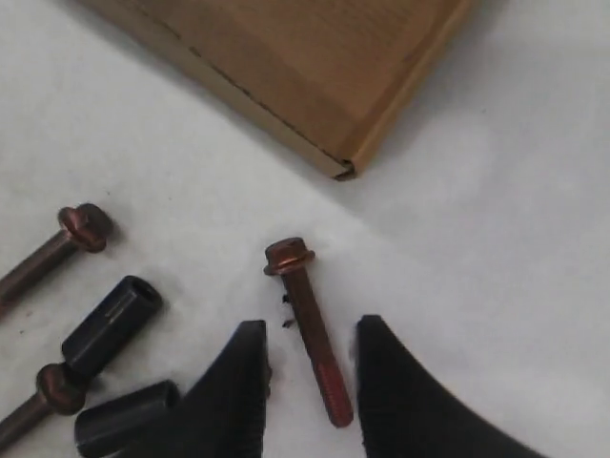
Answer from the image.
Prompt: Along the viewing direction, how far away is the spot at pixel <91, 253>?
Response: 7.3 inches

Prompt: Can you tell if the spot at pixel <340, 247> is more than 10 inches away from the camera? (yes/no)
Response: No

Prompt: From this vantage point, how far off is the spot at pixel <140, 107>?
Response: 7.3 inches

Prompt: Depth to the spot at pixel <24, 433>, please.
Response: 7.1 inches

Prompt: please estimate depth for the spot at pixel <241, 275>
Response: 7.4 inches

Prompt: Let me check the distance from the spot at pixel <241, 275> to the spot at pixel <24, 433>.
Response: 4.0 inches

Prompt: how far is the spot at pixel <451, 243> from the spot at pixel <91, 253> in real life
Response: 5.7 inches

